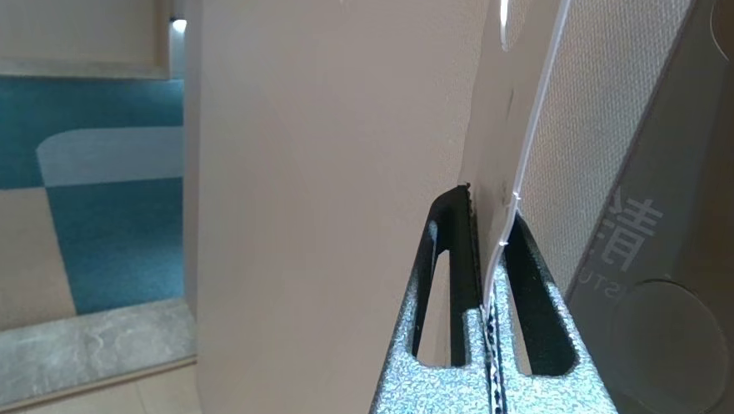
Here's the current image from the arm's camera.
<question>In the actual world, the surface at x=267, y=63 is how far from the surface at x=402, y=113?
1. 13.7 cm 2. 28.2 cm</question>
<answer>2</answer>
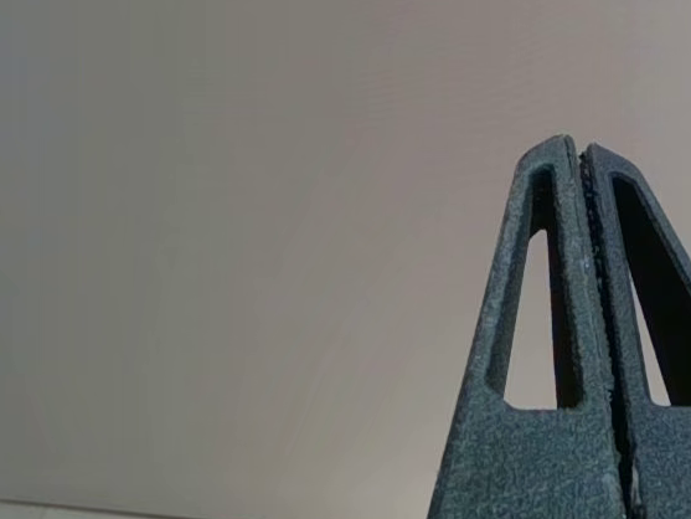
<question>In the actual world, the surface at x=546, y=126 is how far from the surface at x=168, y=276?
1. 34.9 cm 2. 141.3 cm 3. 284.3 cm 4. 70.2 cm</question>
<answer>1</answer>
